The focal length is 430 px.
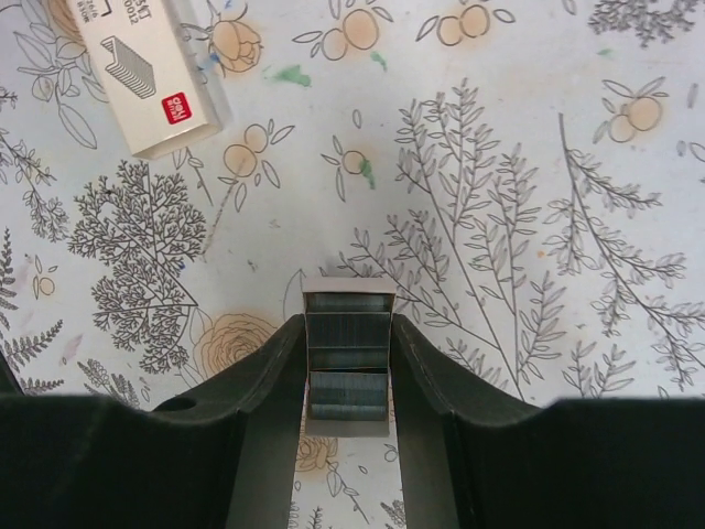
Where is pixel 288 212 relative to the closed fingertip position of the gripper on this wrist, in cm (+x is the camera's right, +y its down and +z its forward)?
(-2.2, -4.0, 0.9)

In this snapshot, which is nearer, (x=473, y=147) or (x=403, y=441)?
(x=403, y=441)

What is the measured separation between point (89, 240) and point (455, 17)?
0.159 m

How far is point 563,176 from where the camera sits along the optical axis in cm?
14.3

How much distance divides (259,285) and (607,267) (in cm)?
12.4

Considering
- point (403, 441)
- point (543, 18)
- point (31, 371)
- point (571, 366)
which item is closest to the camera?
point (403, 441)

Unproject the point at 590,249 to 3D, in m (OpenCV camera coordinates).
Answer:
(0.081, -0.007, 0.146)

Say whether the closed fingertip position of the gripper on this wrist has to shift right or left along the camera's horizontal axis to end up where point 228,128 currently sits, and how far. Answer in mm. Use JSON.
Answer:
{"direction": "left", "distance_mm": 44}

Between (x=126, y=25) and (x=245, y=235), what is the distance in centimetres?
7.7

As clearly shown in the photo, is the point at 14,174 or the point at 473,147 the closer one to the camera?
the point at 473,147

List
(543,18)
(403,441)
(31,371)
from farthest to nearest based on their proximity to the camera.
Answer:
(31,371), (543,18), (403,441)

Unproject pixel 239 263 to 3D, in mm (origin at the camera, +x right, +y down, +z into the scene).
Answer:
(-43, -2, 166)

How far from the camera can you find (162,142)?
0.145 metres

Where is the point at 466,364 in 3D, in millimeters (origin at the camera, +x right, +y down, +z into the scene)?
(42, 35, 160)

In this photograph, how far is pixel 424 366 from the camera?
0.315ft

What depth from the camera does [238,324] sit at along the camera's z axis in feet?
0.561

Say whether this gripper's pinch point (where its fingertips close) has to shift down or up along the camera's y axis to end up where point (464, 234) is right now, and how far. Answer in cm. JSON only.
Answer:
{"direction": "up", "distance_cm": 3.1}

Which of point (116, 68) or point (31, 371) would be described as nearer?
point (116, 68)

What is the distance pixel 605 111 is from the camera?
5.39 inches

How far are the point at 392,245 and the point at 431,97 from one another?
2.02 inches

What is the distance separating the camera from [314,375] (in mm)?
142

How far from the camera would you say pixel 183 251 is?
168mm

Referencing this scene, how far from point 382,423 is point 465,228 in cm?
7.2

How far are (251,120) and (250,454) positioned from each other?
12.2 centimetres

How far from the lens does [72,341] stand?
18.4 centimetres

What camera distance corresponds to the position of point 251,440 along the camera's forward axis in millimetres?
66

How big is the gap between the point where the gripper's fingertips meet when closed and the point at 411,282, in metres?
0.028
